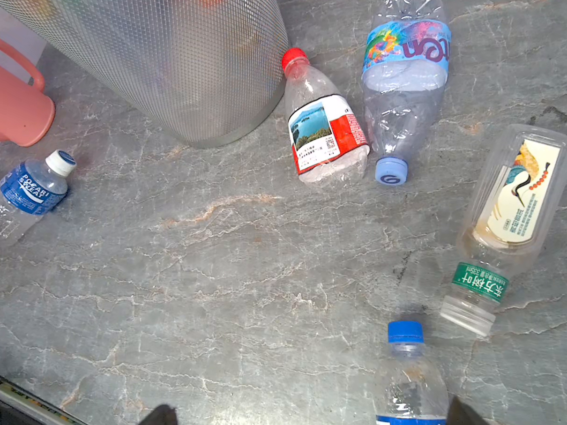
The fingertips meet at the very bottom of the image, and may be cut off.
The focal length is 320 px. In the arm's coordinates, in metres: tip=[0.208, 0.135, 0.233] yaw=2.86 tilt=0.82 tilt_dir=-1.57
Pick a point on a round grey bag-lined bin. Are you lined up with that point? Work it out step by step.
Round grey bag-lined bin: pixel (180, 38)
Going straight down, the gripper lands at: (375, 378)
Error right in the image ~ -0.141 m
Error up in the image ~ 0.265 m
Image right, in the arm's axes = (cos(yaw), sin(yaw)) = (cos(2.86), sin(2.86)) = (-0.961, 0.278)
Image up, in the arm's axes = (-sin(yaw), cos(yaw)) = (-0.278, -0.961)
Move = error right * image right + error up * image up = -0.141 * (-0.961, 0.278) + 0.265 * (-0.278, -0.961) = (0.062, -0.294) m
Target = tip + move = (0.208, 0.135) + (0.062, -0.294) = (0.270, -0.159) m
Distance to move = sqrt(0.062**2 + (-0.294)**2) = 0.300 m
Lined up (within 0.02 m)? 0.300 >= 0.02, so no
